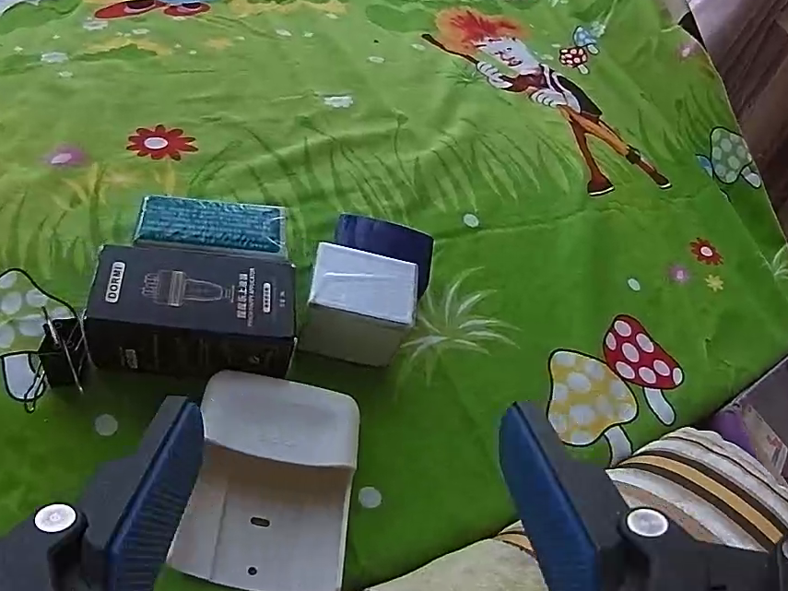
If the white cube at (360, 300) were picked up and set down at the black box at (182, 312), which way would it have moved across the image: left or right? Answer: Left.
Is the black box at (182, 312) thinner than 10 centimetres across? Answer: Yes.
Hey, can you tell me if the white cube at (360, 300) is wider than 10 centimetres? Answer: No.
